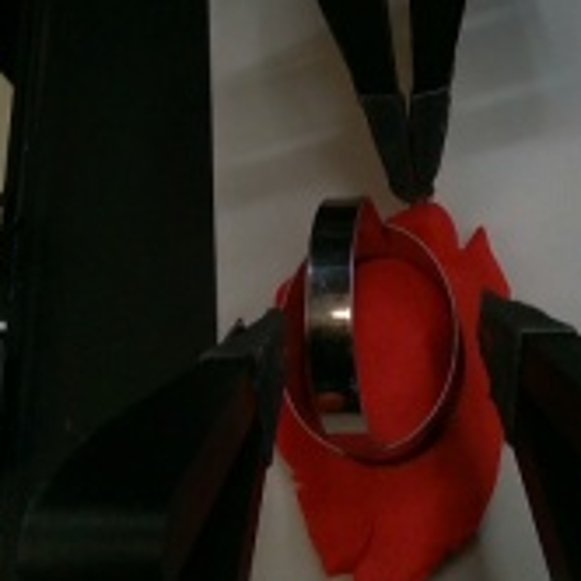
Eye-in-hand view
- 3D dist the dough seen at <393, 481> to point <134, 71>: 20 centimetres
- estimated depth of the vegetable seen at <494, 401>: Vegetable not visible
